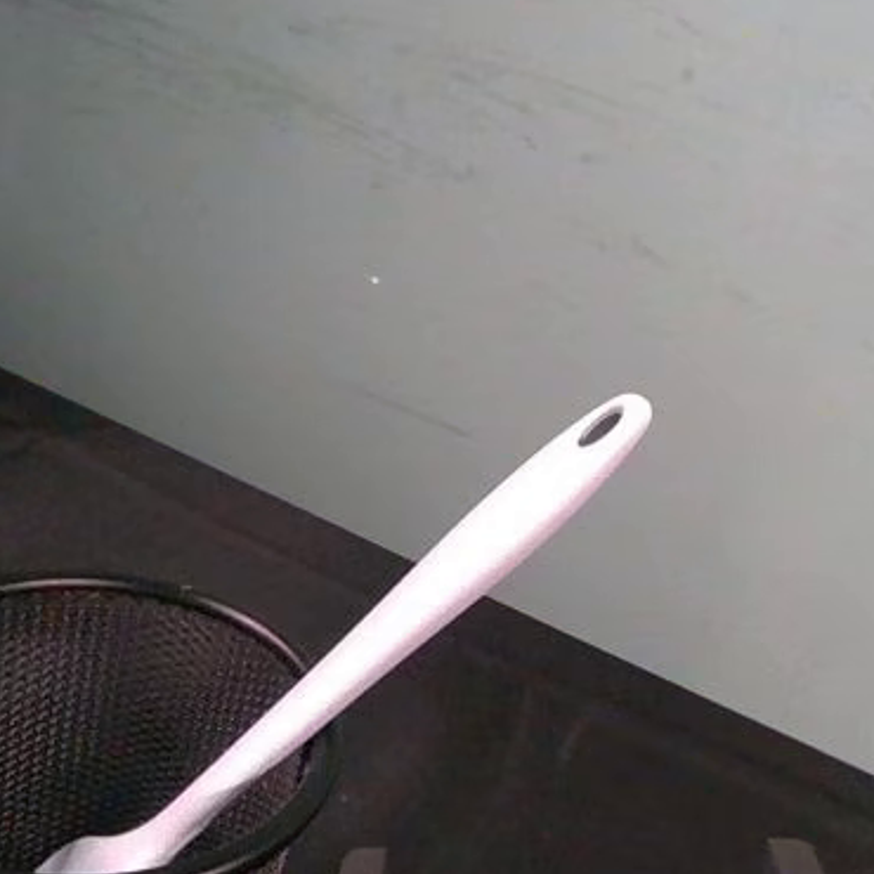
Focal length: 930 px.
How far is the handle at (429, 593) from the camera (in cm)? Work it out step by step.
Actual size ≈ 12.8 cm
Opposite edges: (149, 839), (649, 402)
Size in pixels = √((649 − 149)² + (839 − 402)²) = 664 px
Distance = focal length × actual size / size in pixels = 930 × 12.8 / 664 = 17.9 cm
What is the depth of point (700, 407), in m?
0.692
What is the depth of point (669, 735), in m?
0.395
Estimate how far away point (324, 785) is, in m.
0.178
